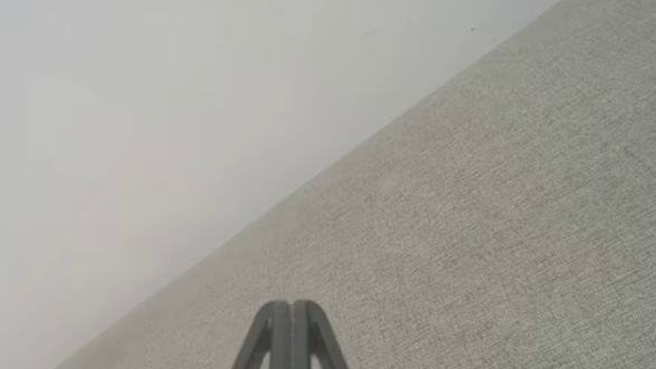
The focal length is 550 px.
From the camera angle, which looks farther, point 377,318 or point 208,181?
point 208,181

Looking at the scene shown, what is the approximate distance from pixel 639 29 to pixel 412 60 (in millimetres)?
307

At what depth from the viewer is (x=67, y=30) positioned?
0.551m

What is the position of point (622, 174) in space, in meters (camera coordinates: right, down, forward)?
(0.121, -0.004, 0.237)

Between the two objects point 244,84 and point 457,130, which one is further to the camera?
point 244,84

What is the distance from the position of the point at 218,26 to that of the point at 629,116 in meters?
0.418

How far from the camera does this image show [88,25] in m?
0.554

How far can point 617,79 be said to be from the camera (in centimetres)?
28.5

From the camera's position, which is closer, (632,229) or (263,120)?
(632,229)

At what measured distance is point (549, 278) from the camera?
22.0 cm

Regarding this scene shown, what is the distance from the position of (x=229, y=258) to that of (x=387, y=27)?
29.6 cm

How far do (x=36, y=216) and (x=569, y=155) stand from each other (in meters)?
0.545

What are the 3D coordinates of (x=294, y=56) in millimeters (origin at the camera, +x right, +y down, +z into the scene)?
(-36, -132, 593)

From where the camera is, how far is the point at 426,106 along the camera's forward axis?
42.4cm

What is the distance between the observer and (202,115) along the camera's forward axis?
0.606m

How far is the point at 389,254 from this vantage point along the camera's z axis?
29.4 centimetres

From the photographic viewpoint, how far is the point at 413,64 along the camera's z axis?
1.987 ft

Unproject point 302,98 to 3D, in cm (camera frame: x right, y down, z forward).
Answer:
(-2.9, -9.2, 61.3)

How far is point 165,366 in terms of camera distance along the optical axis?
36.8cm

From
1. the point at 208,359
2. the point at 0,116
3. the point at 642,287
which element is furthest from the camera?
the point at 0,116

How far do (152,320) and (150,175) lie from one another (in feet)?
0.690

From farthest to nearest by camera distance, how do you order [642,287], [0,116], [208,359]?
[0,116] → [208,359] → [642,287]

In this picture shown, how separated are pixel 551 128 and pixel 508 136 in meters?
0.023
